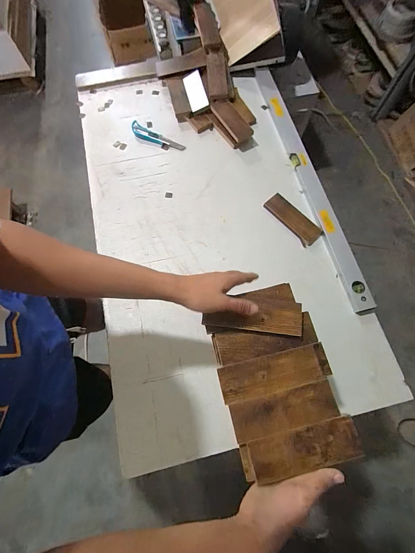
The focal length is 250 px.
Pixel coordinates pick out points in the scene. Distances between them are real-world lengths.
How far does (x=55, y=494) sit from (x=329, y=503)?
1371 mm

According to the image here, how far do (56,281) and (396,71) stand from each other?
101.74 inches

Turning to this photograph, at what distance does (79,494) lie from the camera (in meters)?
1.21

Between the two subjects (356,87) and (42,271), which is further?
(356,87)

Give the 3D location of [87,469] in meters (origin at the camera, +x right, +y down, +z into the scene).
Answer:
(-0.630, 1.016, 1.301)

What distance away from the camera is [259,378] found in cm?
42.7

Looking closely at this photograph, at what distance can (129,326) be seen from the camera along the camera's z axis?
65.8cm

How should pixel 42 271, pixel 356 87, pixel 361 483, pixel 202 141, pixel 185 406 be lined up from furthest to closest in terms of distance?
1. pixel 356 87
2. pixel 361 483
3. pixel 202 141
4. pixel 185 406
5. pixel 42 271

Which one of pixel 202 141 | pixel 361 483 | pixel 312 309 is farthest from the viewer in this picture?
pixel 361 483

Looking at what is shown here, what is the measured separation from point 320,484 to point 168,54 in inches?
51.78

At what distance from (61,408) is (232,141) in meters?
0.87

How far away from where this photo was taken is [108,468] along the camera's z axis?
1.31 meters

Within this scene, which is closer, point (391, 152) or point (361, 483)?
point (361, 483)

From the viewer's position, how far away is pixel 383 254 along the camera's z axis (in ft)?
5.36

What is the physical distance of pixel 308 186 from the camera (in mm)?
770

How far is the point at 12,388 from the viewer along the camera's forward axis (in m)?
0.38

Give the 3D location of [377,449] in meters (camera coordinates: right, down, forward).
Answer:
(0.885, 0.897, 1.282)

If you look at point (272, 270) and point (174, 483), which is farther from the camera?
point (174, 483)

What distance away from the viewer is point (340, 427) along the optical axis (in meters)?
0.40

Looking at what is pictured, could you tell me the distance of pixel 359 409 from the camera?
566mm

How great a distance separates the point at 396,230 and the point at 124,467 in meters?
1.99

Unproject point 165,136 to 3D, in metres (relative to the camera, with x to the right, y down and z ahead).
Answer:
(-0.144, -0.478, 0.862)

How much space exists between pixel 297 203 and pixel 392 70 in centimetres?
201.0
